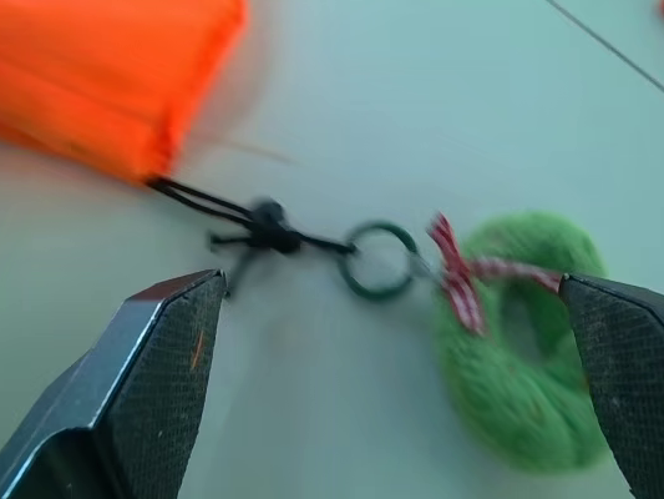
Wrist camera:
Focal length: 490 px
What's the range from the camera to pixel (295, 442) in cm? A rough figure will do. Answer in a sentence.
The distance between the lens and pixel (295, 442) is 11 centimetres.
Please tell me the depth of pixel (503, 267) as seen from the camera. Measure in cm. A rough figure will do. Answer in a sentence.
Along the camera's viewing axis, pixel (503, 267) is 12 centimetres out.
Range to pixel (583, 248) in cm? A rough figure will do. Answer in a sentence.
Pixel (583, 248) has a depth from the camera of 12 centimetres.
Let me know the depth of pixel (239, 146). Measure in cm. A rough figure will do. Answer in a sentence.
Relative to the camera, pixel (239, 146) sits at a depth of 16 centimetres.
Say the depth of pixel (564, 5). Measure in cm. A rough figure will do. Answer in a sentence.
Seen from the camera, pixel (564, 5) lies at a depth of 25 centimetres.
camera to pixel (251, 258) distance pls
Measure in cm. A rough figure will do. Answer in a sentence.
The estimated depth of pixel (251, 258) from the camera is 14 centimetres.
How far into the scene is pixel (198, 383), counting from the camera in cm? A rough figure will do. Answer in a sentence.
Pixel (198, 383) sits 9 centimetres from the camera.
From pixel (295, 442), how far is pixel (583, 248) in cm? A rough figure will do. Answer in a sentence.
The segment joining pixel (295, 442) and pixel (583, 248) has a length of 9 centimetres.
